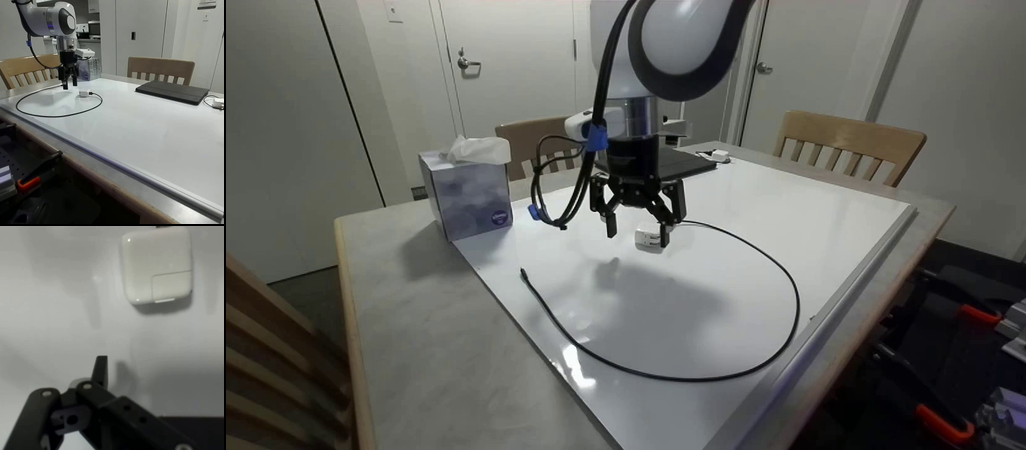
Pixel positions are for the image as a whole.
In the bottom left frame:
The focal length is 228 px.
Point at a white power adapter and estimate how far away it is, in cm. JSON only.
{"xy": [156, 260], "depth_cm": 14.4}
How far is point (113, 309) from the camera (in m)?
0.18
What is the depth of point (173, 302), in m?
0.18
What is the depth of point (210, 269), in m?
0.18
